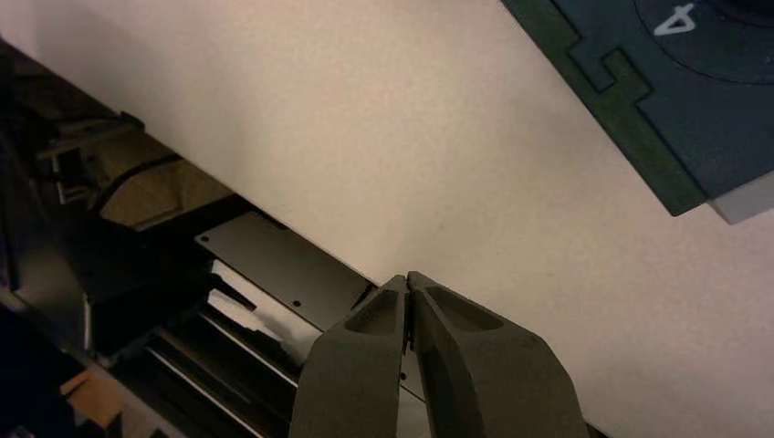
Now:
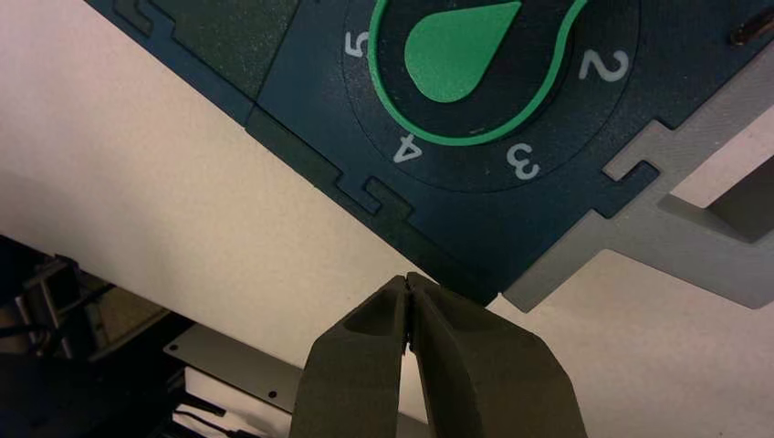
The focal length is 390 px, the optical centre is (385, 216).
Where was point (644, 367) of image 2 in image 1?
[728, 332]
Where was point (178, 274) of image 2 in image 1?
[255, 155]
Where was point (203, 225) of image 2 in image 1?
[299, 108]
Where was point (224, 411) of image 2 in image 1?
[254, 307]
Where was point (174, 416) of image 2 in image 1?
[209, 299]
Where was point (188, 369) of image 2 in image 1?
[217, 261]
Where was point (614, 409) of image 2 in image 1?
[679, 366]
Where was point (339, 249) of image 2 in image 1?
[444, 158]
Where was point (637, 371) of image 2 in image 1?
[719, 335]
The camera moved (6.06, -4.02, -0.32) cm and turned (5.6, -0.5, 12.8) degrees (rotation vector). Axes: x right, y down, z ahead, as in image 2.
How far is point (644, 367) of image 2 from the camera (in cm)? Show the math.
Match in image 1: (728, 332)
Lens distortion: small
With the camera's turn undone = (728, 332) rotated by (-5.6, 0.5, -12.8) degrees = (765, 292)
Disparity in x = 765 - 644 = 121 px
Pixels from centre = 765 - 385 = 380 px
Depth = (focal length * move right - pixels from centre * move ahead) / disparity = (390 * 6.06 - 380 * (-0.32)) / 121 = (2363.4 - (-121.6)) / 121 = 2485 / 121 = 20.5 cm
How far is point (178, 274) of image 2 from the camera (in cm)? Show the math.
Match in image 1: (255, 155)
Lens distortion: small
With the camera's turn undone = (255, 155) rotated by (-5.6, 0.5, -12.8) degrees = (254, 223)
Disparity in x = 254 - 178 = 76 px
Pixels from centre = 254 - 385 = -131 px
Depth = (focal length * move right - pixels from centre * move ahead) / disparity = (390 * 6.06 - (-131) * (-0.32)) / 76 = (2363.4 - 41.92) / 76 = 2321.48 / 76 = 30.5 cm
